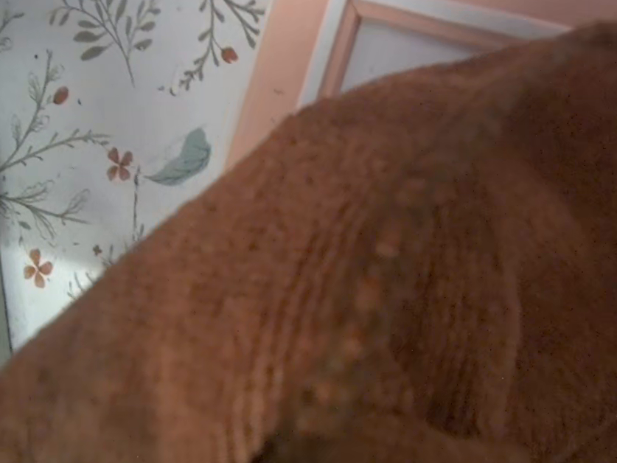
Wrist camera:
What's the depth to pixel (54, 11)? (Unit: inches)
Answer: About 7.9 in.
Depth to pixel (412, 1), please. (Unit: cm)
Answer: The camera is 14.6 cm from pixel (412, 1).
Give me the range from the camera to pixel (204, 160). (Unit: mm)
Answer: 178 mm from the camera.
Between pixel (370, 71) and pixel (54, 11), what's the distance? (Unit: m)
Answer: Estimated: 0.135 m.
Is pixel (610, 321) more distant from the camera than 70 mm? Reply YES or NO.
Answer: YES
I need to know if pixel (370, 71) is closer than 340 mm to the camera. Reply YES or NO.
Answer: YES
